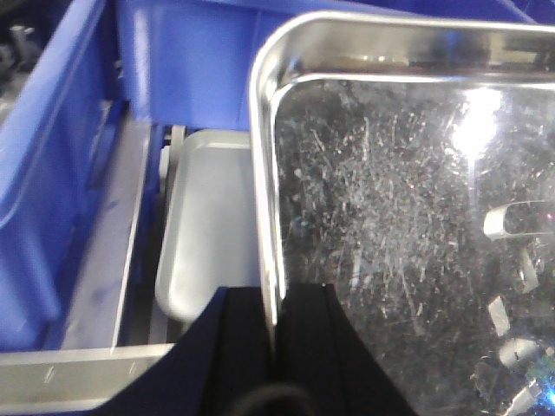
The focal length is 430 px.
Input: Give the depth of the spot at pixel [179, 397] relative to the camera. Roughly is fine. Tell me briefly.
Output: Around 6 cm.
Input: Give the depth of the spot at pixel [311, 145] relative to the camera. Roughly is fine. Tell me briefly.
Output: Around 15 cm.
Input: Give the depth of the spot at pixel [173, 120] relative to the camera. Roughly is fine. Tell me briefly.
Output: Around 48 cm.
Input: Give the depth of the spot at pixel [375, 349] relative to the camera. Roughly is fine. Tell me briefly.
Output: Around 15 cm.
